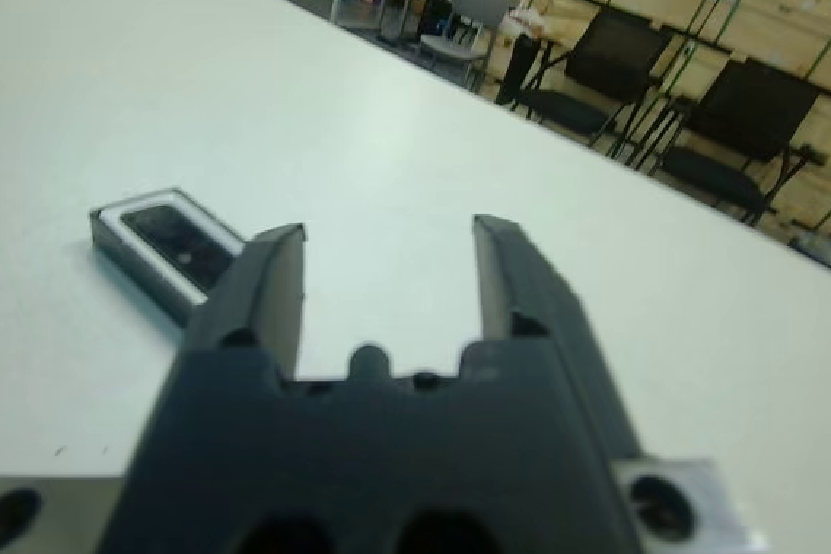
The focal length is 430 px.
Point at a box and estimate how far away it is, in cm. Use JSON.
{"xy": [120, 219], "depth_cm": 21.5}
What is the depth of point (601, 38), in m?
2.22
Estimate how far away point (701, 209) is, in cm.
51.6
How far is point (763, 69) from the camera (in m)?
1.80
